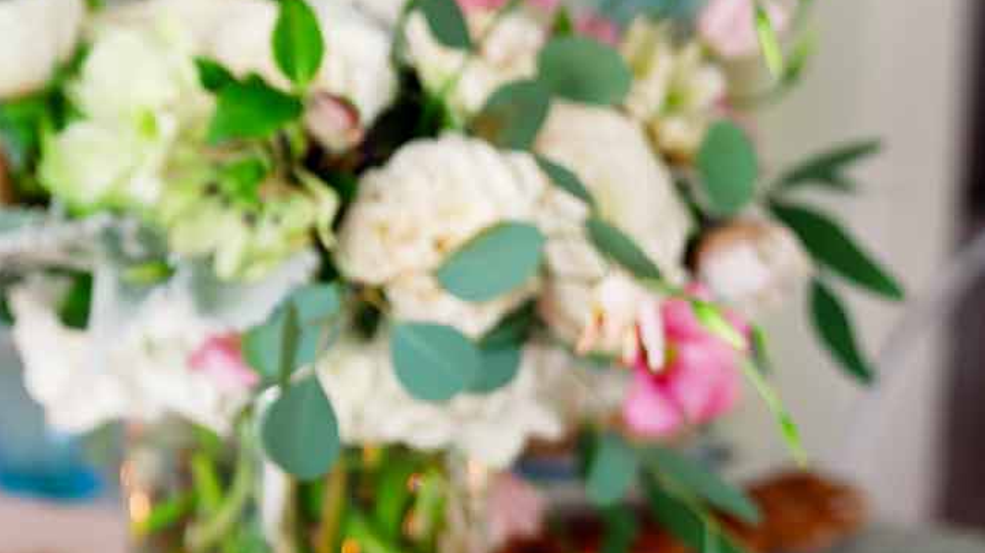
From where this photo was taken, how far away is the white flower at (x=443, y=221)?
About 1.30 metres
How far is the flower arrangement at (x=357, y=249) from me, looking through this camera?
About 1.31 metres
What's the range from the camera to the spot at pixel (x=512, y=114)?
About 1.30 metres
Checking: how far is the spot at pixel (x=83, y=246) from my camera right now?
About 1.35 metres
Give me the direct distance from the white flower at (x=443, y=221) to the spot at pixel (x=242, y=99).
About 0.09 metres
Quick one: depth of the spot at pixel (x=375, y=355)?
About 1.33 metres
